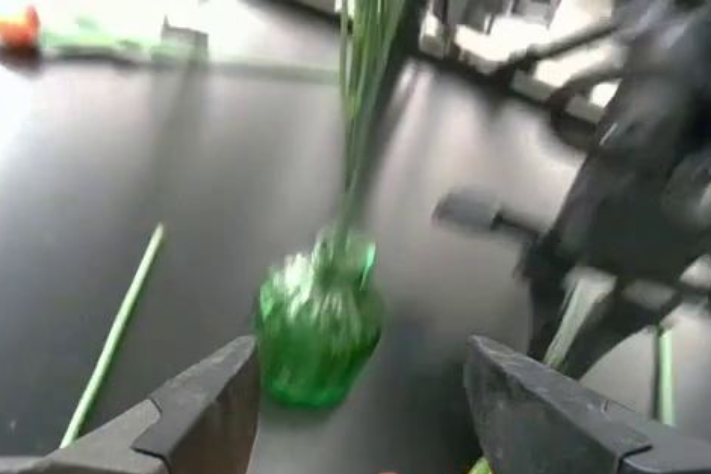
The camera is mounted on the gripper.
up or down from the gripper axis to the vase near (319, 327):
Down.
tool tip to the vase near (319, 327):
11 centimetres.
